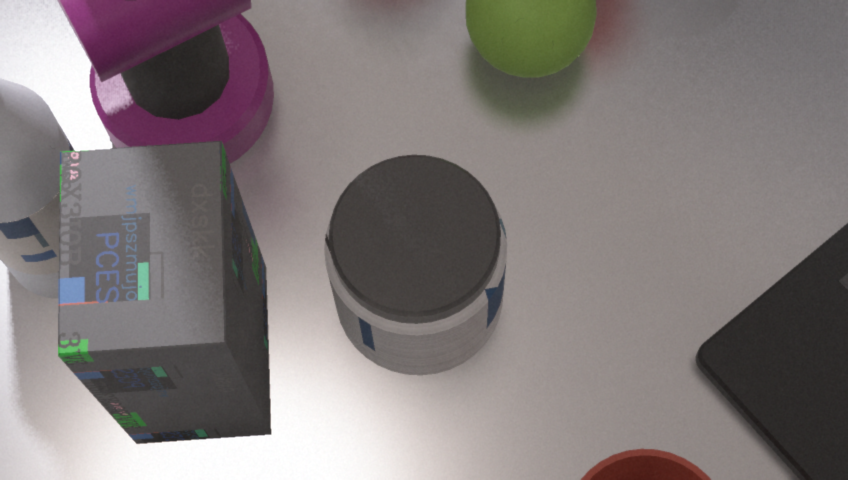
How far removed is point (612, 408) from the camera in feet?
2.651

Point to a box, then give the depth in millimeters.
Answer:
[163,292], 654 millimeters

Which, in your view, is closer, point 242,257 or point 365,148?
point 242,257

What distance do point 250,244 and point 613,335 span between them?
0.194m

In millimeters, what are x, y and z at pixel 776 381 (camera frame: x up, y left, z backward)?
(-70, -175, -799)

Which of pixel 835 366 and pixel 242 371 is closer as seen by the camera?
pixel 242 371

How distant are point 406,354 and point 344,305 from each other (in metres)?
0.044

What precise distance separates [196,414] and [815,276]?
319 millimetres

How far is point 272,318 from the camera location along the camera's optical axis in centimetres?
82.7

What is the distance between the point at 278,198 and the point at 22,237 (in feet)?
0.501

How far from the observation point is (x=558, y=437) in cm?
80.4

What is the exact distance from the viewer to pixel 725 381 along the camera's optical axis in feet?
2.622

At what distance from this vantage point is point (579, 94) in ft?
2.841

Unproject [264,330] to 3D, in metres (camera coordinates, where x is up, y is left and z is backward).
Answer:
(-0.045, 0.080, -0.804)

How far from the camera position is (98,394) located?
2.325 feet

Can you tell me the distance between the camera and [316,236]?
2.762 ft

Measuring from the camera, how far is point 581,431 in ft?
2.639

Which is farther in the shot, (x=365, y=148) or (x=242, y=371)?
(x=365, y=148)
